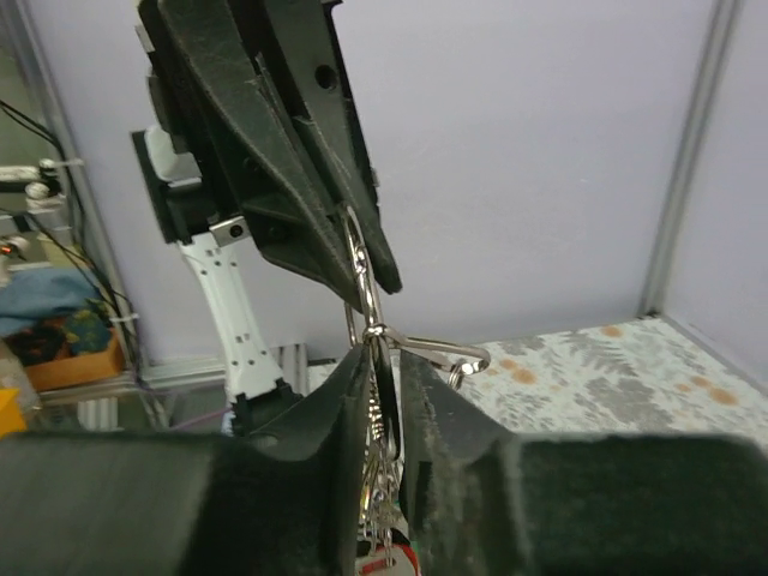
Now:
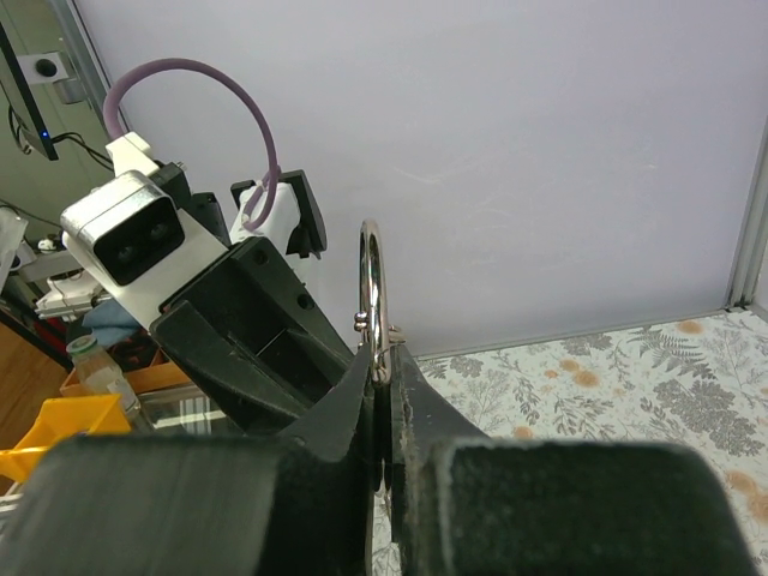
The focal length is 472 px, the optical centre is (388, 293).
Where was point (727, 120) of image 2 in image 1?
[647, 145]
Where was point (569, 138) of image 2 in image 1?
[514, 147]
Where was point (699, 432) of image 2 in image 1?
[627, 423]
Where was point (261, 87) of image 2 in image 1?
hidden
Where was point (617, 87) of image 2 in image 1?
[559, 103]
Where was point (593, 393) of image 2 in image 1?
[531, 389]
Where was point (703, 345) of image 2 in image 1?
[624, 346]
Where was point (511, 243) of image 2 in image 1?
[455, 244]
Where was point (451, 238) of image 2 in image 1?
[398, 235]
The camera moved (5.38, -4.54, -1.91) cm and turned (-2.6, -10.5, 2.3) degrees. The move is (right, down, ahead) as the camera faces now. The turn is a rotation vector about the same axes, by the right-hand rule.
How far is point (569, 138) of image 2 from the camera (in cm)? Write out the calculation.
Match in image 1: (514, 147)
Lens distortion: small
Without the rotation = (514, 147) rotated by (2.6, 10.5, -2.3) degrees = (608, 105)
Parallax in x = 608 - 569 = 39 px
Pixels from centre = 608 - 388 = 220 px
Depth = (focal length * move right - pixels from centre * move ahead) / parallax = (472 * 5.38 - 220 * (-1.91)) / 39 = (2539.36 - (-420.2)) / 39 = 2959.56 / 39 = 75.9 cm
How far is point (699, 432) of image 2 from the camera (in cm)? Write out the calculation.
Match in image 1: (627, 423)
Lens distortion: small
Without the rotation = (627, 423) rotated by (2.6, 10.5, -2.3) degrees = (750, 402)
Parallax in x = 750 - 699 = 51 px
Pixels from centre = 750 - 388 = 362 px
Depth = (focal length * move right - pixels from centre * move ahead) / parallax = (472 * 5.38 - 362 * (-1.91)) / 51 = (2539.36 - (-691.42)) / 51 = 3230.78 / 51 = 63.3 cm
